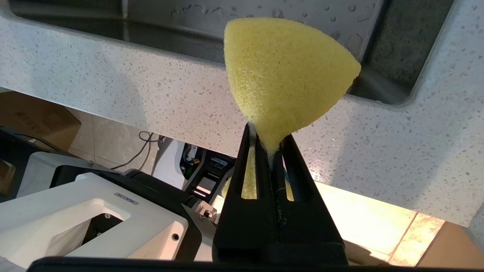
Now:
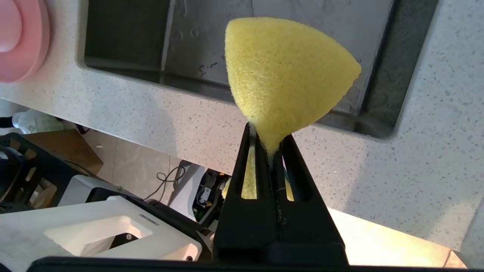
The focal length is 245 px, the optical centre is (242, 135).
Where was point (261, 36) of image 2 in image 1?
moved
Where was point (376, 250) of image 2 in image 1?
[360, 196]
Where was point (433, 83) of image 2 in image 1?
[472, 32]
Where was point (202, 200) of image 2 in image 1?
[189, 158]
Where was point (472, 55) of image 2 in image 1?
out of view
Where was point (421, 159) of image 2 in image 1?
[440, 130]
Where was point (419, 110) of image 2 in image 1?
[447, 69]
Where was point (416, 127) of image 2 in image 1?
[440, 92]
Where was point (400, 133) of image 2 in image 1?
[419, 99]
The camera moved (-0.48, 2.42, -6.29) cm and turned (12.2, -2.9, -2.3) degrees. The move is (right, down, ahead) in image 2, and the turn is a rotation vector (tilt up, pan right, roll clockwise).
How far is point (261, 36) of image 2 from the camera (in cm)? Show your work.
In image 1: it moved, so can't triangulate
Depth by eye ≈ 10.4 cm
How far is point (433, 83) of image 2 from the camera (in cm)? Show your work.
In image 1: (472, 32)
Lens distortion: small
Without the rotation = (472, 32) rotated by (-12.2, 2.9, 2.3) degrees = (484, 95)
Disparity in x = 484 − 433 = 51 px
Pixels from centre = 484 − 242 = 242 px
Depth = (focal length × move right − pixels from centre × move ahead) ÷ disparity = (245 × (-0.48) − 242 × (-6.29)) ÷ 51 = (-117.6 − (-1522.18)) ÷ 51 = 1404.58 ÷ 51 = 27.5 cm
